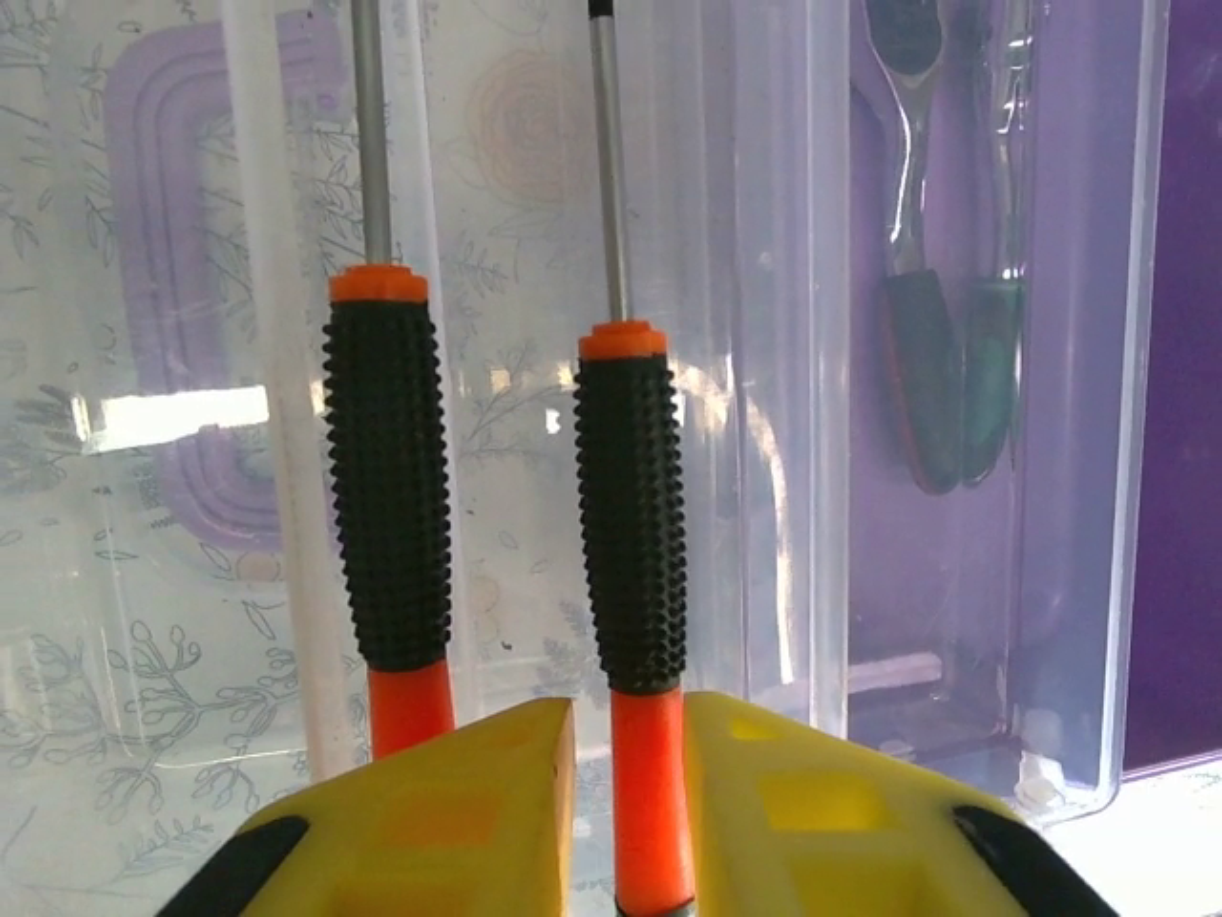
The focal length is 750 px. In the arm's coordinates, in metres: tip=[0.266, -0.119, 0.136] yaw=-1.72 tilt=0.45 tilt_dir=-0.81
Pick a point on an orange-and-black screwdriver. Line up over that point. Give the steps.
Orange-and-black screwdriver: pixel (629, 535)
Spot straight below the gripper: (631, 731)
Error right in the picture ≈ 0.000 m
Error up in the picture ≈ 0.026 m
Picture right, in the arm's axes = (cos(yaw), sin(yaw)) = (cos(-1.72), sin(-1.72)) = (-0.149, -0.989)
Picture up, in the arm's axes = (-sin(yaw), cos(yaw)) = (0.989, -0.149)
Move = error right × picture right + error up × picture up = 0.000 × (-0.149, -0.989) + 0.026 × (0.989, -0.149) = (0.026, -0.004) m
Target = tip + move = (0.266, -0.119) + (0.026, -0.004) = (0.292, -0.123) m
Distance to move = √(0.026² + (-0.004)²) = 0.026 m
Lined up before the move (within 0.02 m)? 0.026 ≥ 0.02, so no
